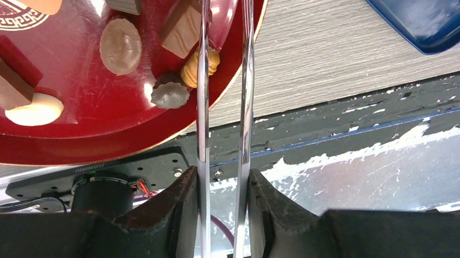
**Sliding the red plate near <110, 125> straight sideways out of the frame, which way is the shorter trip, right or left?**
left

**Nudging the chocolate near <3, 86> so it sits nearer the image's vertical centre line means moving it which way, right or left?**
right

